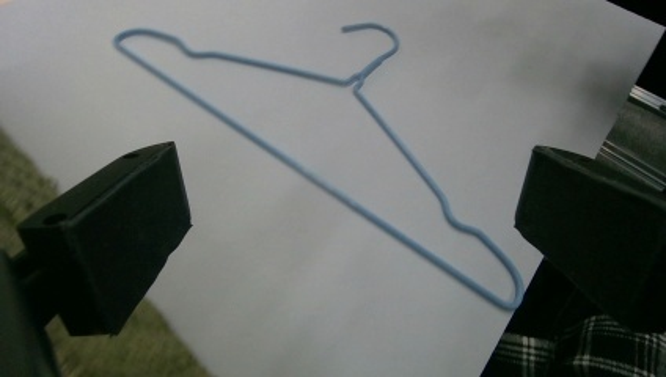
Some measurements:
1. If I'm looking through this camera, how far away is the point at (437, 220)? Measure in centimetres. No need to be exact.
26 centimetres.
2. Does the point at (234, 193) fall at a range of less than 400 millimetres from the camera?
Yes.
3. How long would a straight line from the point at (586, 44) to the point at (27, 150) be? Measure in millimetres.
557 millimetres.
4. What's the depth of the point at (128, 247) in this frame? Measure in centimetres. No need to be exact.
7 centimetres.
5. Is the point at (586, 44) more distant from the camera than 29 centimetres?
Yes.
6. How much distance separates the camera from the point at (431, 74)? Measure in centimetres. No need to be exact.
34 centimetres.
